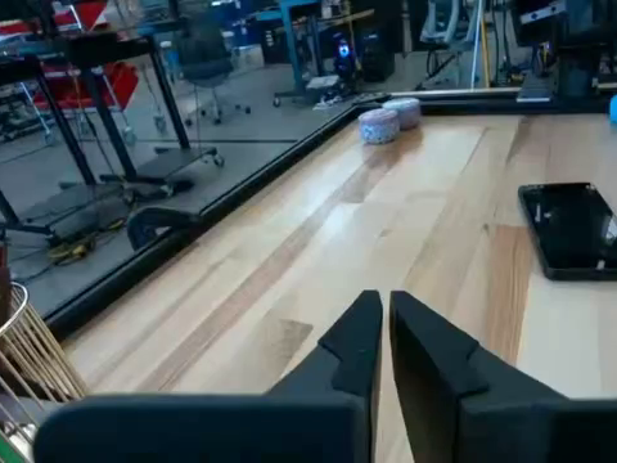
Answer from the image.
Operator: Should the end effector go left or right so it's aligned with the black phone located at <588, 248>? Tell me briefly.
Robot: For alignment with the black phone located at <588, 248>, the direction of travel is right.
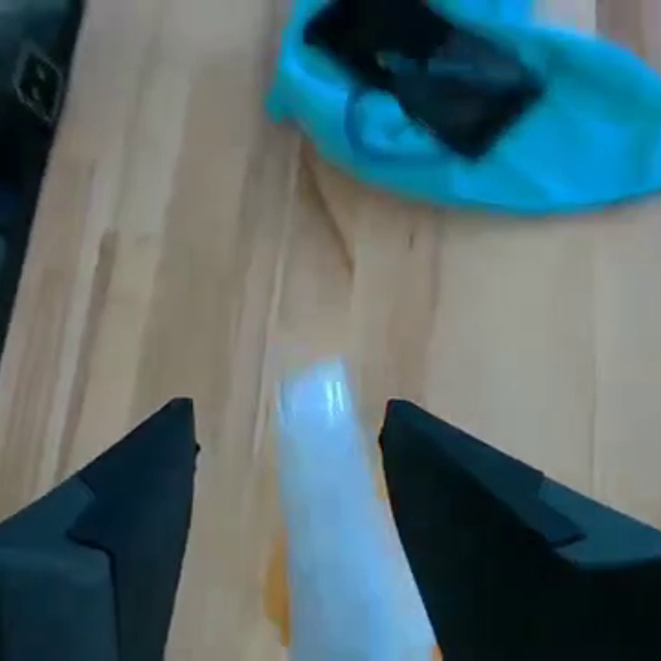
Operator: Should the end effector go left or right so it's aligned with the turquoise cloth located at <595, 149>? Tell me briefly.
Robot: For alignment with the turquoise cloth located at <595, 149>, the direction of travel is right.
